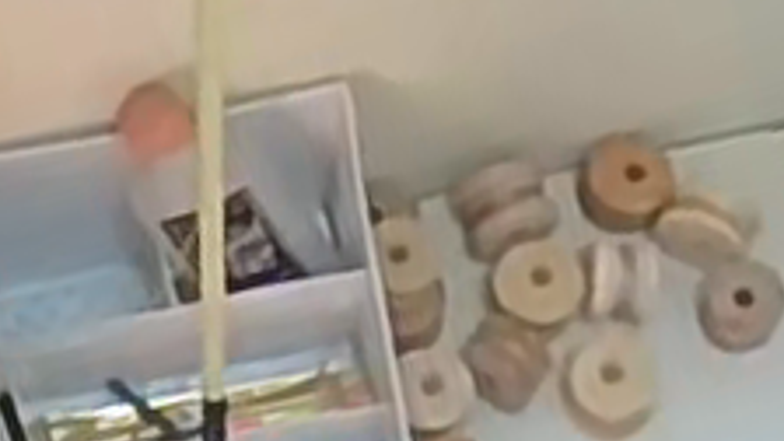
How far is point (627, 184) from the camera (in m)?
0.803
